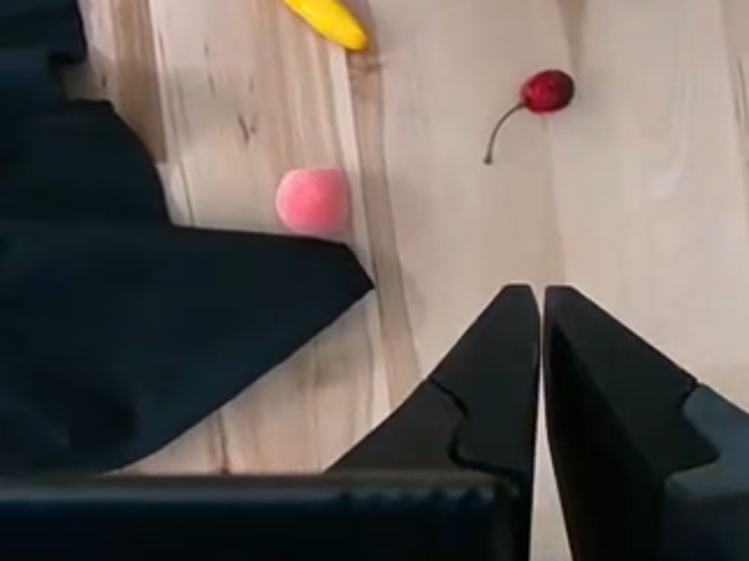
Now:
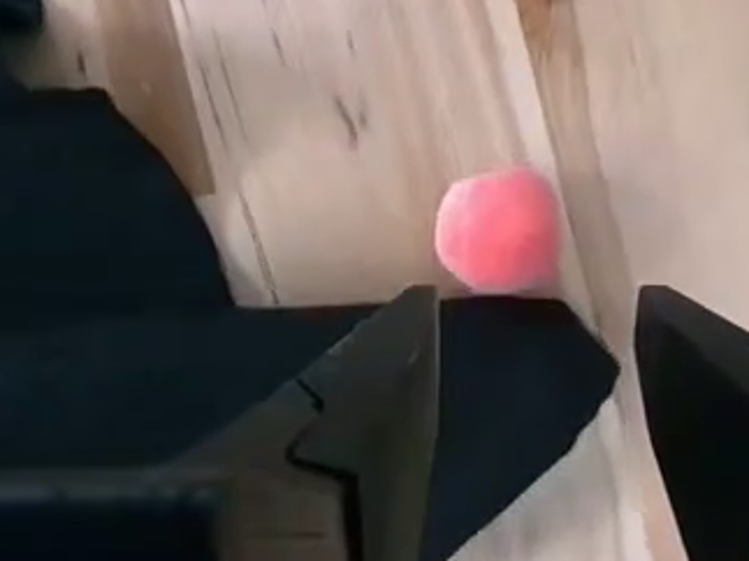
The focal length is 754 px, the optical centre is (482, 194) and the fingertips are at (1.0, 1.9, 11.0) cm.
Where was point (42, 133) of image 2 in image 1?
[76, 121]
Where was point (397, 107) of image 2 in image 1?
[273, 125]
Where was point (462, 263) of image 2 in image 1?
[288, 216]
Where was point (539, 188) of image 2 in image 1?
[340, 180]
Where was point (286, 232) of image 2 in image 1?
[203, 188]
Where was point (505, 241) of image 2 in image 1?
[314, 207]
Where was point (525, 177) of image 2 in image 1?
[333, 172]
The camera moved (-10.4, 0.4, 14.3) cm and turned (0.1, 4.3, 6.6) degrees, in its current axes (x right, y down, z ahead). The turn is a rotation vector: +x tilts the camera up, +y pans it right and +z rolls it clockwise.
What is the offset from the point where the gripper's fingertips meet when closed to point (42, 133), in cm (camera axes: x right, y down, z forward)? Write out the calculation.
In image 1: (76, 121)
Lens distortion: small
Without the rotation = (76, 121) rotated by (-0.1, -4.3, -6.6) degrees = (-6, 172)
Parallax in x = -6 - 42 = -48 px
Pixels from centre = -6 - 482 = -488 px
Depth = (focal length × move right - pixels from centre × move ahead) / parallax = (754 × (-10.4) - (-488) × 14.3) / (-48) = (-7841.6 - (-6978.4)) / (-48) = -863.2 / (-48) = 18.0 cm
Right of the camera = (x - centre x) × depth / focal length = (42 - 482) × 18.0 / 754 = -10.5 cm
Down from the camera = (y - centre y) × depth / focal length = (133 - 194) × 18.0 / 754 = -1.5 cm
From the fingertips = (right, down, depth) - fingertips = (-10.5, -1.5, 18.0) - (1.0, 1.9, 11.0) = (-11.5, -3.4, 7.0) cm
Would closing now pinch that exact spot? no
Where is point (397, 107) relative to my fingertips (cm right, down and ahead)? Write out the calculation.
In image 1: (273, 125)
Lens distortion: small
Without the rotation = (273, 125) rotated by (-0.1, -4.3, -6.6) degrees = (204, 153)
Parallax in x = 204 - 397 = -193 px
Pixels from centre = 204 - 482 = -278 px
Depth = (focal length × move right - pixels from centre × move ahead) / parallax = (754 × (-10.4) - (-278) × 14.3) / (-193) = (-7841.6 - (-3975.4)) / (-193) = -3866.2 / (-193) = 20.0 cm
Right of the camera = (x - centre x) × depth / focal length = (397 - 482) × 20.0 / 754 = -2.3 cm
Down from the camera = (y - centre y) × depth / focal length = (107 - 194) × 20.0 / 754 = -2.3 cm
From the fingertips = (right, down, depth) - fingertips = (-2.3, -2.3, 20.0) - (1.0, 1.9, 11.0) = (-3.3, -4.2, 9.0) cm
Would closing now pinch that exact spot? no
